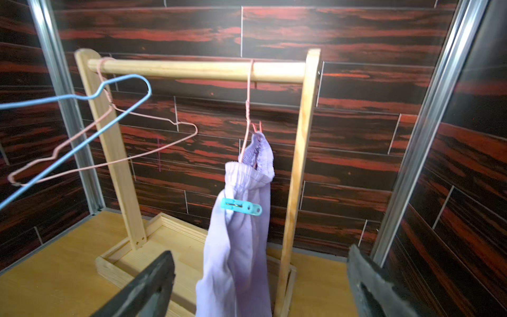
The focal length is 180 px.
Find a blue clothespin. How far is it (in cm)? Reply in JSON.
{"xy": [240, 206], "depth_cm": 23.0}
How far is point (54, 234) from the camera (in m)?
0.708
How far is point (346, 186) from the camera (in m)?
0.559
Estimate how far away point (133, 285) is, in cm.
7.4
